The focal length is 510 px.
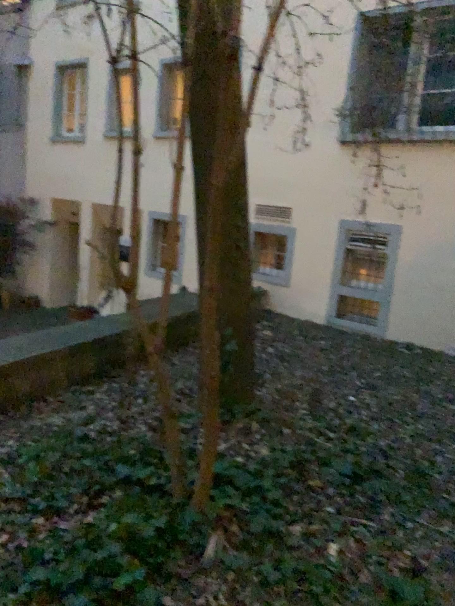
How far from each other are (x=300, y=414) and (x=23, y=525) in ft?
5.84

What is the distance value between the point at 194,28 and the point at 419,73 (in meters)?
1.35

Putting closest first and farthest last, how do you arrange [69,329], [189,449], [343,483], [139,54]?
[139,54] < [189,449] < [343,483] < [69,329]

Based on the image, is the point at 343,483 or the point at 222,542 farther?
the point at 343,483

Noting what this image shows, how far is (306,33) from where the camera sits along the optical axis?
7.68ft

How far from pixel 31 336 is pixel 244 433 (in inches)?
84.0

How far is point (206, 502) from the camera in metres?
2.14

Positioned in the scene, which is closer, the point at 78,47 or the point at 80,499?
the point at 80,499

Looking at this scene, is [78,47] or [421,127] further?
[78,47]

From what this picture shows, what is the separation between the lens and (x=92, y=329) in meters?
4.31

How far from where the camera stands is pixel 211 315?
188 centimetres

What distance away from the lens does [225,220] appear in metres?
3.06

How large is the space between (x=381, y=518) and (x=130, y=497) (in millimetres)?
1156

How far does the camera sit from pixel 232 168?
3.05m

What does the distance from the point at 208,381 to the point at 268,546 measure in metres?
0.73

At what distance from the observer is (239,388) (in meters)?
2.98

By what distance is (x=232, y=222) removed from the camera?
10.0 ft

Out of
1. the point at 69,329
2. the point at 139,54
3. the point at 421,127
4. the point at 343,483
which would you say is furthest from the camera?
the point at 69,329

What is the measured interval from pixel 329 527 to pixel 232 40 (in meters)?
2.57

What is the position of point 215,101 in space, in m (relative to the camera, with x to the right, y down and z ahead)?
(-0.06, -1.13, 2.94)

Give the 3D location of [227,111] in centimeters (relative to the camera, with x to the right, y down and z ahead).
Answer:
(1, -108, 296)

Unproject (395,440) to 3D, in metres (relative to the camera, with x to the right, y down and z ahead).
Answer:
(1.03, 0.88, 3.10)

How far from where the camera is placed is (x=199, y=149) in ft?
9.68
